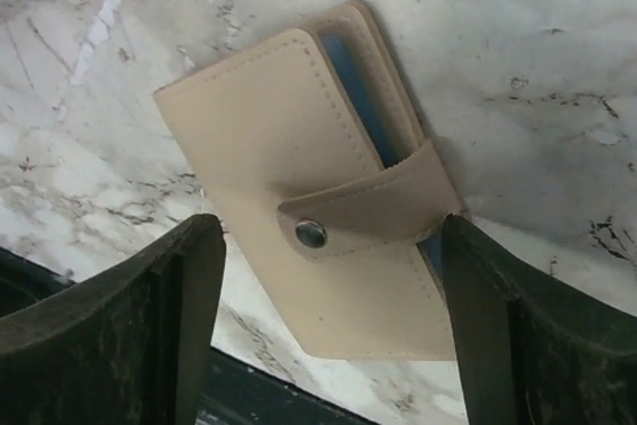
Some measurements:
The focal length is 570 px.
Please find the distance between the card holder located at 328,215 and the gripper's fingertips. I need it in mm. Roughly is fine.
5 millimetres
